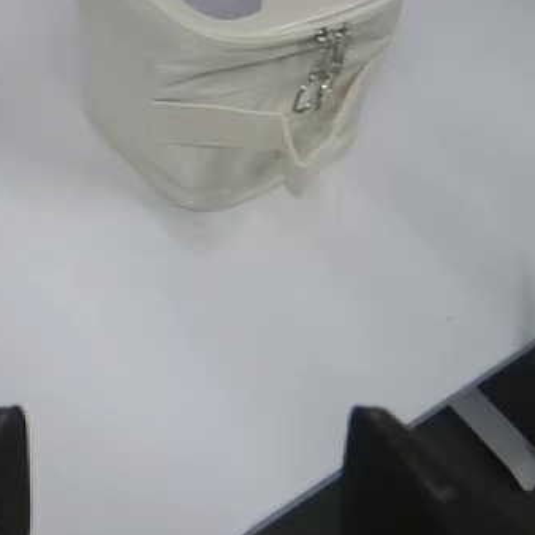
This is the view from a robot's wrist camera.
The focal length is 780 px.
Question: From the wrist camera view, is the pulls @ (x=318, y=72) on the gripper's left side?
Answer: nope

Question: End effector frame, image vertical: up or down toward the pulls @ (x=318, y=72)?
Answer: up

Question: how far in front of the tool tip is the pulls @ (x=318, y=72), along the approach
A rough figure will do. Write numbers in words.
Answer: thirty-four centimetres

